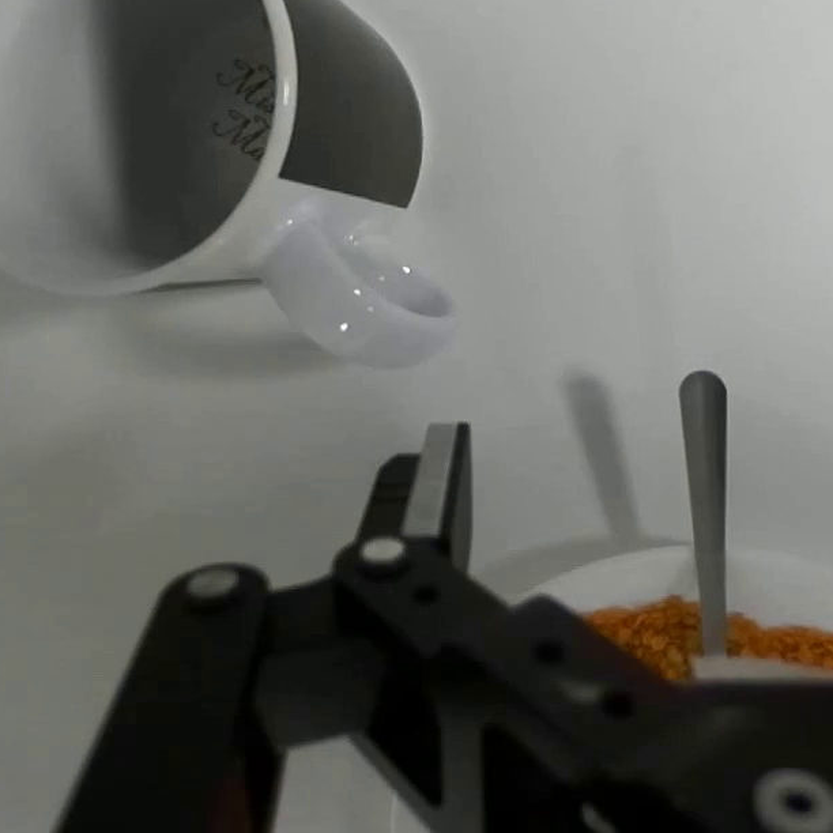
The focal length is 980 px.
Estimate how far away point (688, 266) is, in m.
0.282
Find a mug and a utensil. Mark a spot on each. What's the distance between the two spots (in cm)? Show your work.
Mug: pixel (159, 120), depth ≈ 28.2 cm
Utensil: pixel (704, 388), depth ≈ 27.2 cm
Difference across the image ≈ 17.3 cm
Depth difference = 28.2 - 27.2 = 1.0 cm
Distance = √(difference across the image² + depth difference²) = √(17.3² + 1.0²) = 17.3 cm
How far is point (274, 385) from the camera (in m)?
0.303
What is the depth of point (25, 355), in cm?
31.6
